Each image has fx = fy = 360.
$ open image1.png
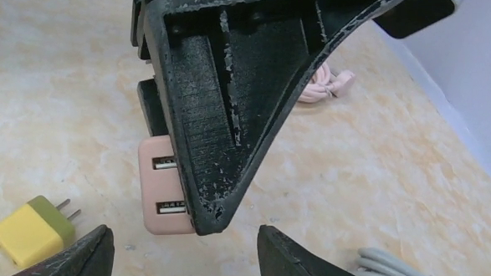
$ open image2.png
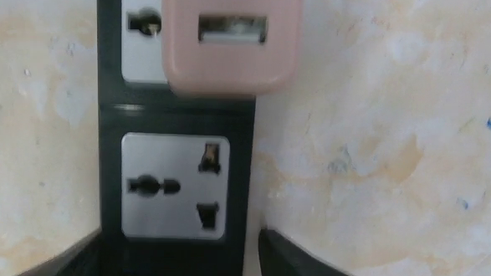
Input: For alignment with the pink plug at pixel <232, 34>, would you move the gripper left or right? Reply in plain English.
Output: right
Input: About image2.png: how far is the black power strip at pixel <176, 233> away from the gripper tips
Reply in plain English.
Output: My estimate: 3.0 cm.
